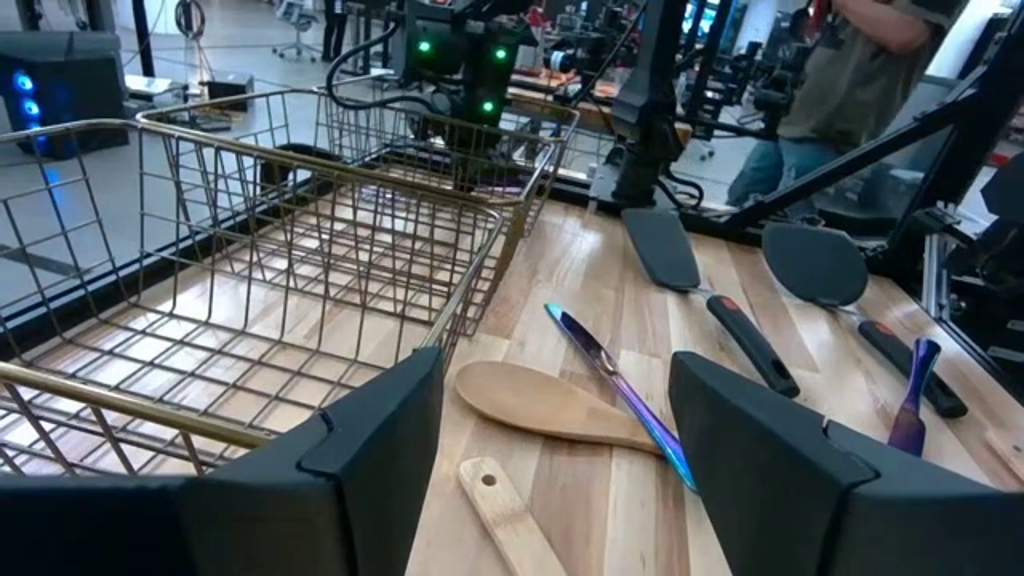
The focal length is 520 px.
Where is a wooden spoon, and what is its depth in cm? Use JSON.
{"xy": [520, 397], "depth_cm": 35.8}
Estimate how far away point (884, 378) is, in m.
0.47
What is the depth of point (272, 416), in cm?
31.3
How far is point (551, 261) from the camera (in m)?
0.58
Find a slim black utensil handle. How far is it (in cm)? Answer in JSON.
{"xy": [724, 309], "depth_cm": 47.9}
